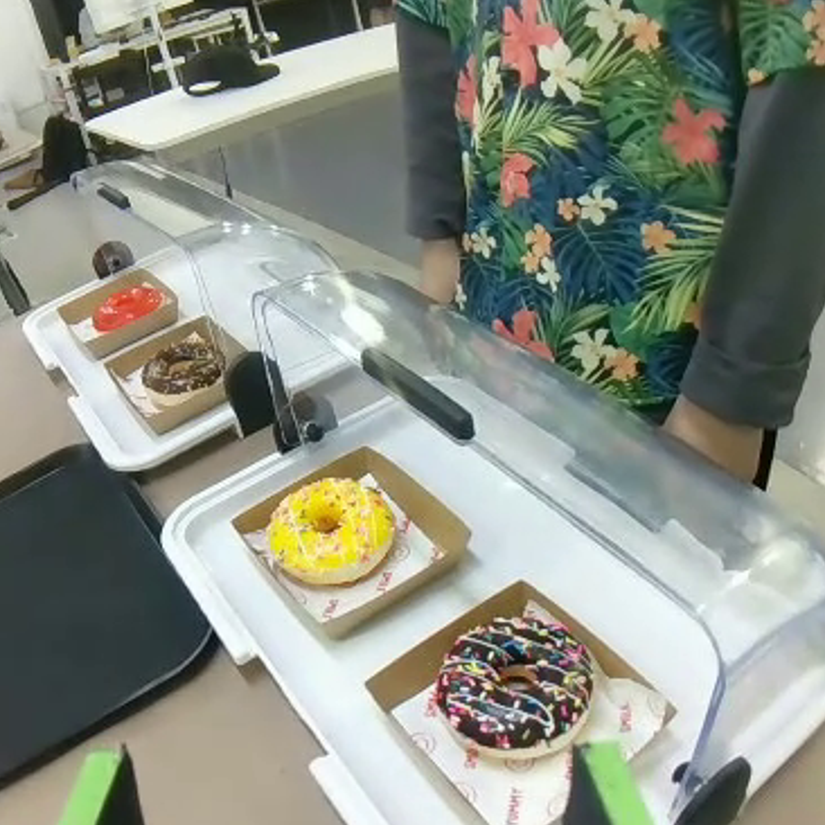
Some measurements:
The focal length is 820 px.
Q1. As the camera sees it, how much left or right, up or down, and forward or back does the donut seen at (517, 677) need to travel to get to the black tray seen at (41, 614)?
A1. 32.9 centimeters left, 1.1 centimeters up, 20.2 centimeters forward

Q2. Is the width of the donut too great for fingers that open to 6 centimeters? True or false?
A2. true

